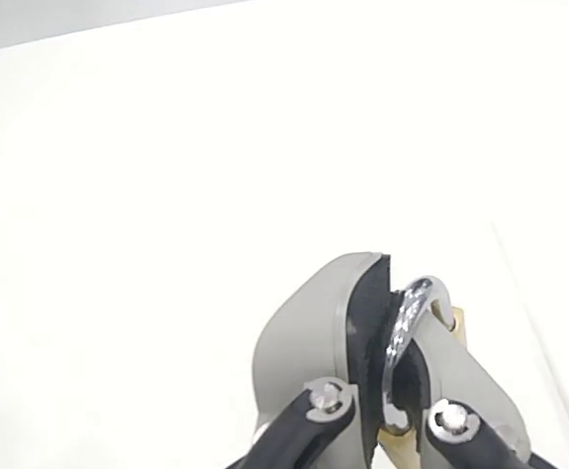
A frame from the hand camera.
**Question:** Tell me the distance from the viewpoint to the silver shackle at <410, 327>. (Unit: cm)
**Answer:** The silver shackle at <410, 327> has a depth from the camera of 10.5 cm.

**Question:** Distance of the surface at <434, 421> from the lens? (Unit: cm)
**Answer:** From the lens, the surface at <434, 421> is about 8.1 cm away.

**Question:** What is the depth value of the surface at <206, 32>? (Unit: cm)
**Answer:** The surface at <206, 32> lies at roughly 36.8 cm from the camera.

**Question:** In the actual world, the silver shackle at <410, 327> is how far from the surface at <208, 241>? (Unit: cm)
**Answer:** The silver shackle at <410, 327> and the surface at <208, 241> are 19.0 cm apart.

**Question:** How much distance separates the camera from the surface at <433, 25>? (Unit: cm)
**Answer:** The distance between the lens and the surface at <433, 25> is 36.8 cm.

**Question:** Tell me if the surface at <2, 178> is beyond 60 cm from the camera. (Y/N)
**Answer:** N

